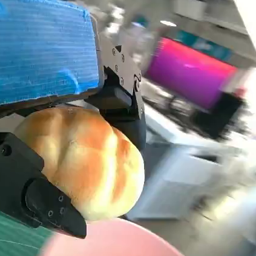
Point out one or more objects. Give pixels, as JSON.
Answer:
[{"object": "bun", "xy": [85, 161]}]

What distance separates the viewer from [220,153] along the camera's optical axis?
1.968 m

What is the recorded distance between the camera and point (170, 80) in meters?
1.712

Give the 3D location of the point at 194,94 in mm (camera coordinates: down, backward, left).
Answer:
(-230, -1675, -448)

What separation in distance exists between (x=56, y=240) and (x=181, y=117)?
1667 mm

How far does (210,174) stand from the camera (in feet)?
6.492

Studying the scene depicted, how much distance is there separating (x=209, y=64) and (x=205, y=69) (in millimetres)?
41

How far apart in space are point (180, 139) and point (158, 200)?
1.806ft

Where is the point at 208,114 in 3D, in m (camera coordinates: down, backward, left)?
(-0.096, -1.790, -0.577)

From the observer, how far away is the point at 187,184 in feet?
6.077

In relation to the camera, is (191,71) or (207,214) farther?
(207,214)

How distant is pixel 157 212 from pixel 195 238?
404 mm

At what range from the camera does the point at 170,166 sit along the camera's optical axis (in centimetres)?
156.8

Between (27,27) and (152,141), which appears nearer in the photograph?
(27,27)

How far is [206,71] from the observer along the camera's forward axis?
5.359ft

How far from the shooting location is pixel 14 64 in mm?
58

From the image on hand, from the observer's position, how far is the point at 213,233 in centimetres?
215.5

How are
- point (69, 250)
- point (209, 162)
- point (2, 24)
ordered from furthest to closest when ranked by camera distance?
point (209, 162)
point (69, 250)
point (2, 24)
